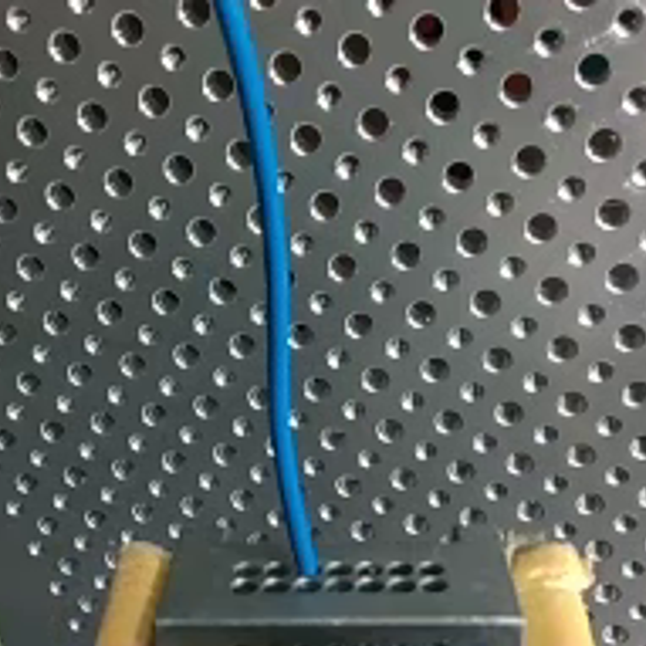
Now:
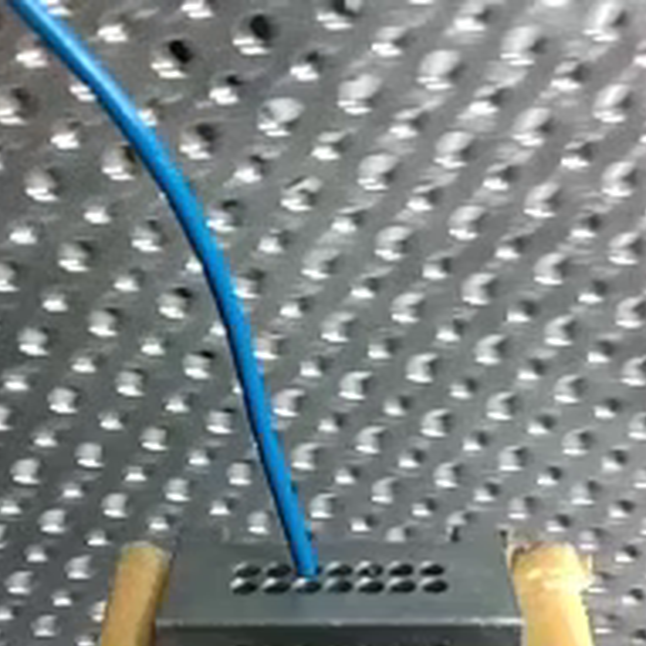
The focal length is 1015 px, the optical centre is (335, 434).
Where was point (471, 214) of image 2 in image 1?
out of view
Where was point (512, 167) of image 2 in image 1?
out of view
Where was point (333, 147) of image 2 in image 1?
out of view
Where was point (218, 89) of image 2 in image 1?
out of view
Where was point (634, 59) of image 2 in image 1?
out of view
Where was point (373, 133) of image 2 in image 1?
out of view
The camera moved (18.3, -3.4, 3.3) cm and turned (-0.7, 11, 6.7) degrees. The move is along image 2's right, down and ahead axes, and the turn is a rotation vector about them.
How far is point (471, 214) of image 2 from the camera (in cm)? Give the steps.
In image 1: out of view, so can't triangulate
Depth by eye: about 26.5 cm
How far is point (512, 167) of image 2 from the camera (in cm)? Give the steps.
In image 1: out of view, so can't triangulate
Depth by eye: about 25.9 cm
